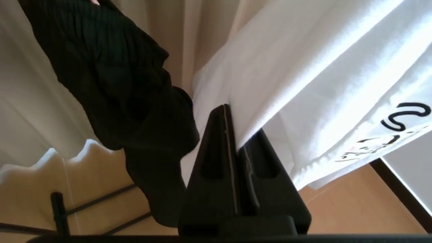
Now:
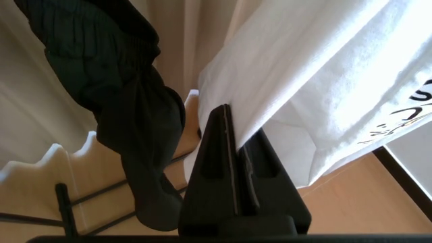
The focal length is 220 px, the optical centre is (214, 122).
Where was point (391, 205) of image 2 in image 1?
[387, 216]
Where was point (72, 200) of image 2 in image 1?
[67, 210]
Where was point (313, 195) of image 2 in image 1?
[310, 205]
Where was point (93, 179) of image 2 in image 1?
[89, 187]
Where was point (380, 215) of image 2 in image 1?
[376, 226]
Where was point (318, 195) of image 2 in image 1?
[315, 205]
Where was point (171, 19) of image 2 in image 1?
[171, 31]
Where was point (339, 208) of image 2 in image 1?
[335, 219]
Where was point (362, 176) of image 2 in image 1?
[358, 186]
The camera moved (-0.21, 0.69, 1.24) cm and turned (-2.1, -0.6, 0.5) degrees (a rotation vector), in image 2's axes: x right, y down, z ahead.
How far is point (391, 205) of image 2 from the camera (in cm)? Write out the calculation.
Same point in image 1: (387, 216)
Lens distortion: small
Without the rotation = (387, 216) rotated by (2.1, 0.6, -0.5) degrees = (389, 206)
Disparity in x = 389 - 391 = -2 px, too small to triangulate
Depth by eye ≈ 125.6 cm
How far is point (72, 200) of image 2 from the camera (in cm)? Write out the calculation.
Same point in image 1: (67, 210)
Lens distortion: small
Without the rotation = (67, 210) rotated by (2.1, 0.6, -0.5) degrees = (73, 201)
Disparity in x = 73 - 72 = 1 px, too small to triangulate
Depth by eye ≈ 99.9 cm
